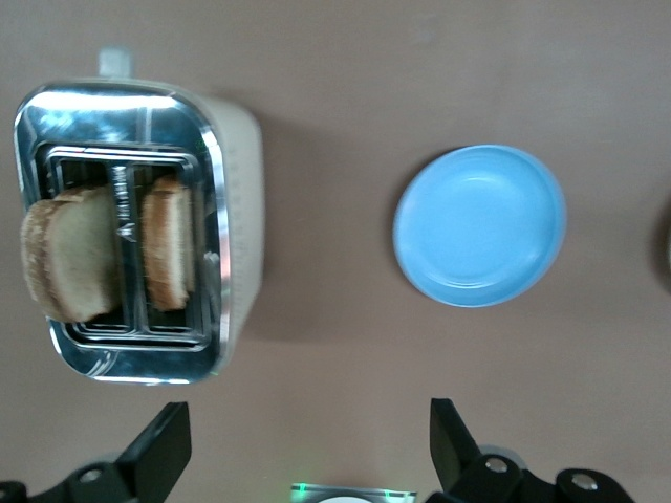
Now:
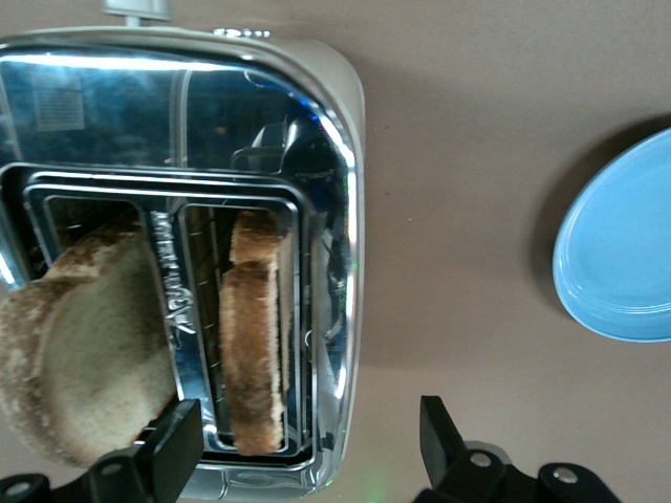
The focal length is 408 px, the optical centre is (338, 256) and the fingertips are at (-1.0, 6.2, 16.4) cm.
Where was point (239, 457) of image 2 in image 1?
[161, 342]
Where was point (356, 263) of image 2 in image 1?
[225, 202]
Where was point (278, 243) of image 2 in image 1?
[181, 188]
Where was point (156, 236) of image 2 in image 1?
[115, 180]
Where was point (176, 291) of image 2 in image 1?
[124, 213]
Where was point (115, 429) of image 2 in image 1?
[82, 301]
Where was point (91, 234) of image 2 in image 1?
[80, 186]
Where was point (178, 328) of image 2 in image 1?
[124, 238]
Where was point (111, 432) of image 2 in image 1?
[79, 301]
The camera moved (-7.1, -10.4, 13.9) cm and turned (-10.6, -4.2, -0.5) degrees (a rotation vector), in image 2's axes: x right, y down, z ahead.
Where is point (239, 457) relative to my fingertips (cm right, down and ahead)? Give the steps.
Match in image 1: (161, 342)
Lens distortion: small
Without the rotation = (161, 342) rotated by (10.6, 4.2, 0.5) degrees = (198, 263)
Parallax in y = 263 - 457 = -194 px
Pixels from centre = 263 - 256 = 7 px
Depth = (focal length · move down - pixels from centre · move ahead) / parallax = (408 · (-10.4) - 7 · 13.9) / (-194) = (-4243.2 - 97.3) / (-194) = -4340.5 / (-194) = 22.4 cm
Right of the camera ≈ -5.5 cm
Down from the camera ≈ 11.2 cm
From the fingertips = (right, down, depth) - fingertips = (-5.5, 11.2, 22.4) - (-1.0, 6.2, 16.4) = (-4.5, 5.0, 6.0) cm
Between the fingers? no
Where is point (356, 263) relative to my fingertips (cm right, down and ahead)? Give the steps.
Match in image 1: (225, 202)
Lens distortion: small
Without the rotation = (225, 202) rotated by (10.6, 4.2, 0.5) degrees = (253, 123)
Parallax in y = 123 - 263 = -140 px
Pixels from centre = 123 - 256 = -133 px
Depth = (focal length · move down - pixels from centre · move ahead) / parallax = (408 · (-10.4) - (-133) · 13.9) / (-140) = (-4243.2 - (-1848.7)) / (-140) = -2394.5 / (-140) = 17.1 cm
Right of the camera = (x - centre x) · depth / focal length = (356 - 338) · 17.1 / 408 = 0.8 cm
Down from the camera = (y - centre y) · depth / focal length = (263 - 256) · 17.1 / 408 = 0.3 cm
From the fingertips = (right, down, depth) - fingertips = (0.8, 0.3, 17.1) - (-1.0, 6.2, 16.4) = (1.8, -5.9, 0.7) cm
Between the fingers? no
